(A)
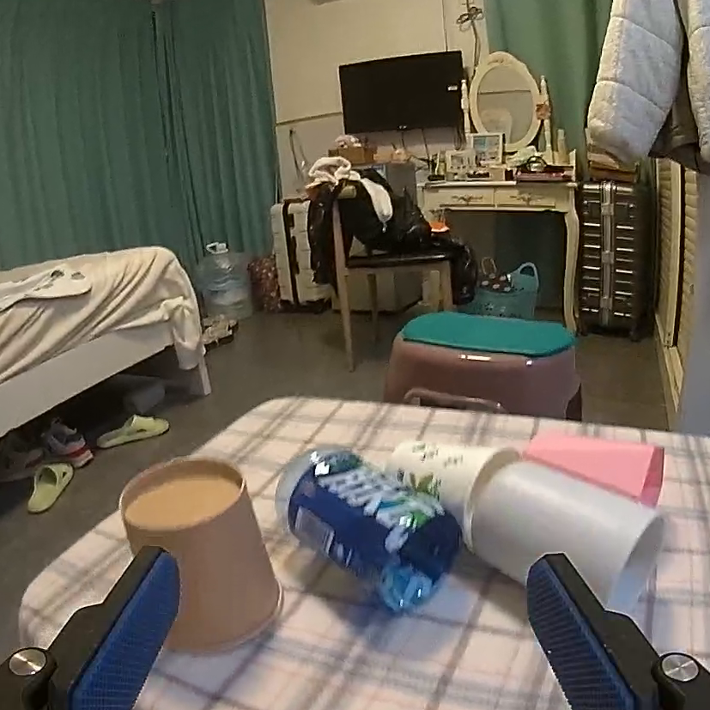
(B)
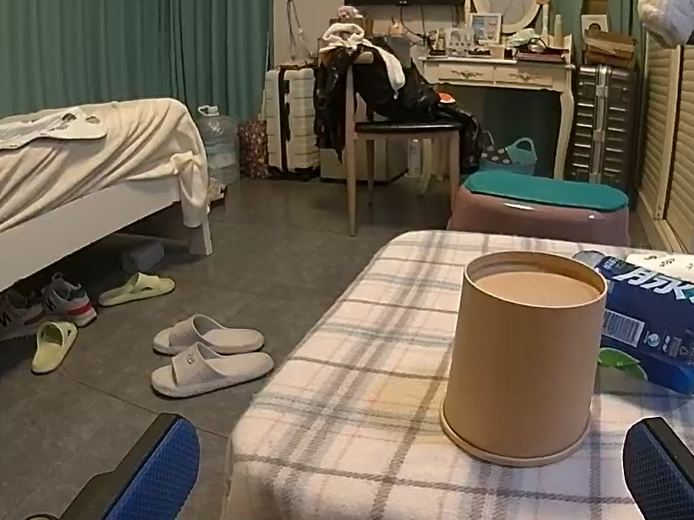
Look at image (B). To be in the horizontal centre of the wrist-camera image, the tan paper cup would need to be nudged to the left.
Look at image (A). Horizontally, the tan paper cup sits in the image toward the left.
